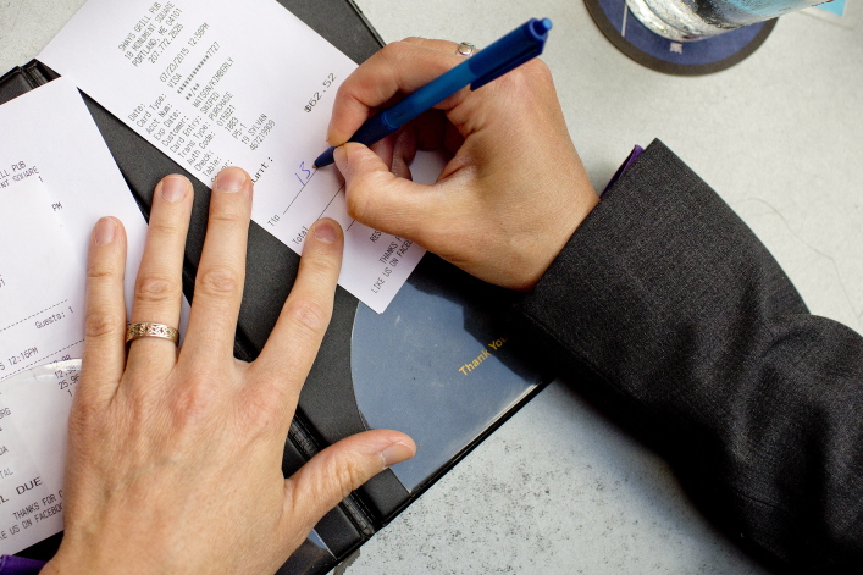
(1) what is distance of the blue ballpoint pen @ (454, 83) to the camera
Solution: 329 millimeters.
